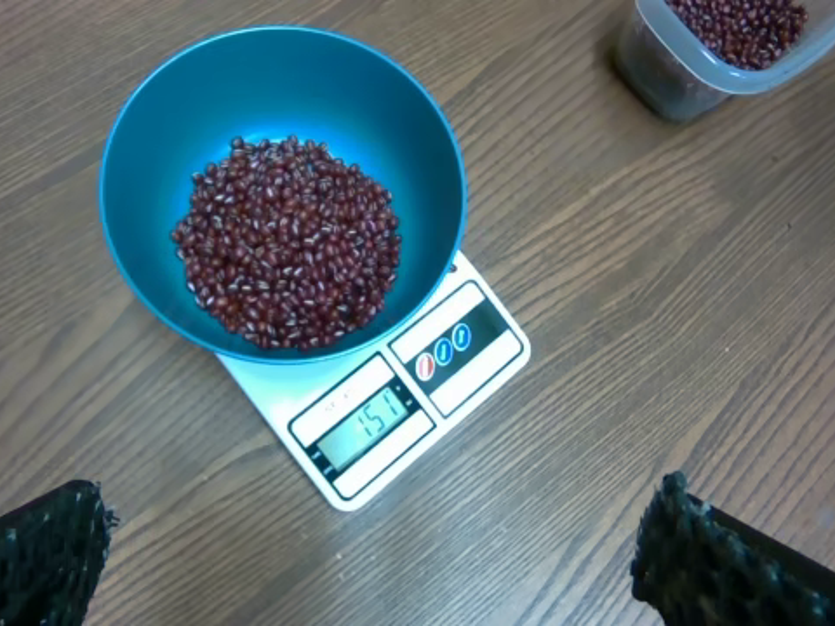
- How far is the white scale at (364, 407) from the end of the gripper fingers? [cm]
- Approximately 22.9 cm.
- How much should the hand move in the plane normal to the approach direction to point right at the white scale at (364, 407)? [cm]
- Left by 1.0 cm; down by 11.7 cm.
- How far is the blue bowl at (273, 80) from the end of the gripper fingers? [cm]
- Approximately 26.8 cm.
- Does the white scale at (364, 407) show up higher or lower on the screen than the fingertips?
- Higher.
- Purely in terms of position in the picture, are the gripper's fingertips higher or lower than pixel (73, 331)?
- Lower.
